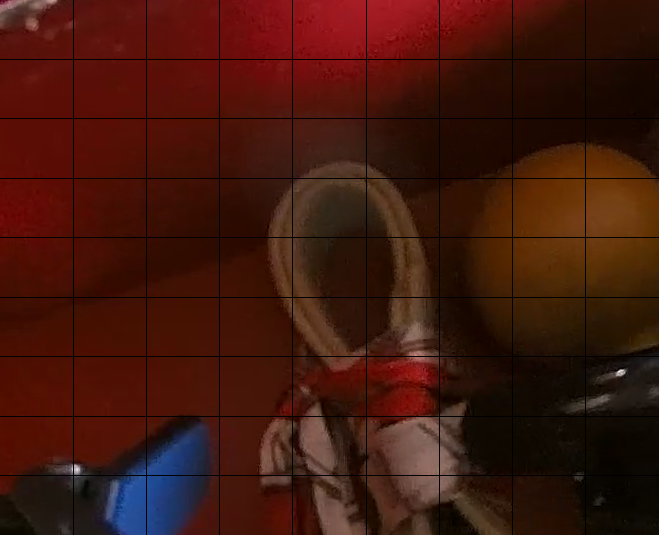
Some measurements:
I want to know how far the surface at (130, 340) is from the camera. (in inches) 8.5 inches
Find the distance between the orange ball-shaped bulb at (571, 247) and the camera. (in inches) 6.3 inches
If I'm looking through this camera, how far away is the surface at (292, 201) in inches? 7.3 inches
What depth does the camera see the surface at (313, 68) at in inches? 5.9 inches
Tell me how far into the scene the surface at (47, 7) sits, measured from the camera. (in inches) 4.3 inches
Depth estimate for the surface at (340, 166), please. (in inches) 7.4 inches
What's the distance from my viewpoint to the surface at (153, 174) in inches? 6.6 inches
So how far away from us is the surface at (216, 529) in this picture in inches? 7.7 inches
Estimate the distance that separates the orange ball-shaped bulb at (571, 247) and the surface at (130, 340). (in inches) 5.0 inches
